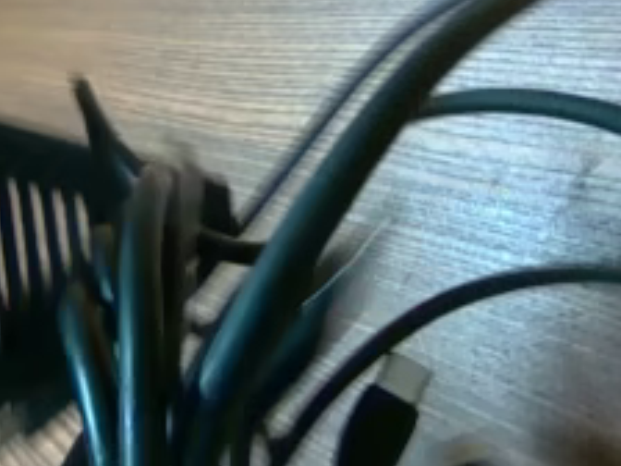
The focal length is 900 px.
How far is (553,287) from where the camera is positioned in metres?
0.235

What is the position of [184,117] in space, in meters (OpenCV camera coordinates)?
(-0.052, -0.047, 0.362)

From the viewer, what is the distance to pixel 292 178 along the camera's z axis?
12.11 inches

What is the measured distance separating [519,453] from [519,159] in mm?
74

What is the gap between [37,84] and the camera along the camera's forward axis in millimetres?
466

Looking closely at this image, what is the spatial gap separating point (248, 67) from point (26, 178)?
0.189 m

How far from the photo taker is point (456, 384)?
9.70 inches

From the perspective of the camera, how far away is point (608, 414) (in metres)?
0.218

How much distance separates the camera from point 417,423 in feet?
0.820

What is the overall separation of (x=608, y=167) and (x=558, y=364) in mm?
49

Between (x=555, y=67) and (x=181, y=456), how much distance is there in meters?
0.196

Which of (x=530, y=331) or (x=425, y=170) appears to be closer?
(x=530, y=331)

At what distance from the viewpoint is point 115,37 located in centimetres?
42.0

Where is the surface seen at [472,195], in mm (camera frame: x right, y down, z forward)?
(43, -11, 257)

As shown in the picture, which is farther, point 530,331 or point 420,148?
point 420,148

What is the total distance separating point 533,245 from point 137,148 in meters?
0.194

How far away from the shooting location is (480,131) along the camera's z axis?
0.260m

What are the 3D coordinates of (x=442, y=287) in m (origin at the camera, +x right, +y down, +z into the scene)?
(0.034, 0.014, 0.256)

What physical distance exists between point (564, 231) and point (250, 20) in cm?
16.1

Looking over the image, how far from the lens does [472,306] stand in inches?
9.79
